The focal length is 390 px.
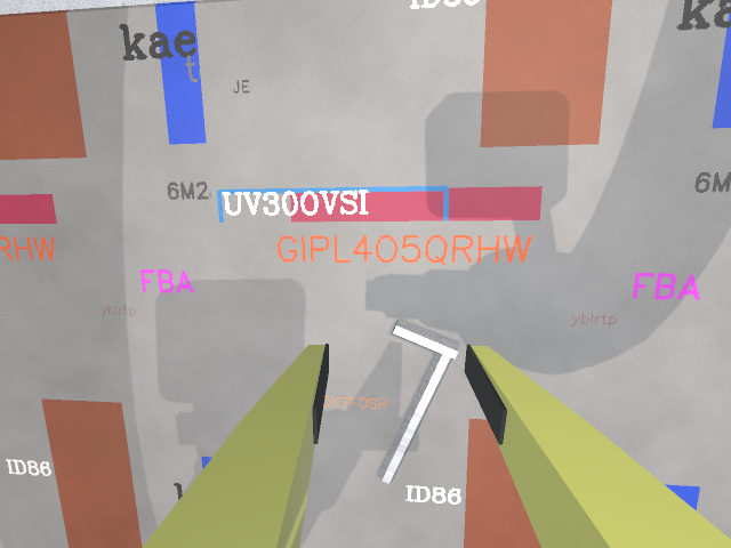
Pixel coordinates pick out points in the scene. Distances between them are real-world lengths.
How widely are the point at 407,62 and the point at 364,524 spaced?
0.219 metres

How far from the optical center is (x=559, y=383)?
6.85 inches

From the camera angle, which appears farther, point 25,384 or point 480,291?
point 25,384

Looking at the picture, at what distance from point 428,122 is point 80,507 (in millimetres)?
274

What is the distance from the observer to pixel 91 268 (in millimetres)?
188

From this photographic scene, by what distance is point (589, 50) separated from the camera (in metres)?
0.148

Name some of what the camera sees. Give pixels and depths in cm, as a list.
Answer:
- hex key (423, 395): 17.5 cm

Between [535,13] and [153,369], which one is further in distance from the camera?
[153,369]

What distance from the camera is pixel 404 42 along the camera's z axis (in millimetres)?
154

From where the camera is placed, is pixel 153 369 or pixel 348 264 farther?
pixel 153 369

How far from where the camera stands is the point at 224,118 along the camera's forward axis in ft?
0.549

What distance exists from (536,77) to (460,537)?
21.5 cm

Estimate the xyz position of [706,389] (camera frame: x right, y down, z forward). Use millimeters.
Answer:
(148, 50, 168)

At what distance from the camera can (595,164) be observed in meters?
0.155

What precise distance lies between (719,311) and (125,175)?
0.265 meters

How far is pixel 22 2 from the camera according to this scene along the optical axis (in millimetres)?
921

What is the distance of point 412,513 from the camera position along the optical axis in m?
0.194

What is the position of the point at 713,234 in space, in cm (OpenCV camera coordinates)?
(14.0, -1.6, 15.6)
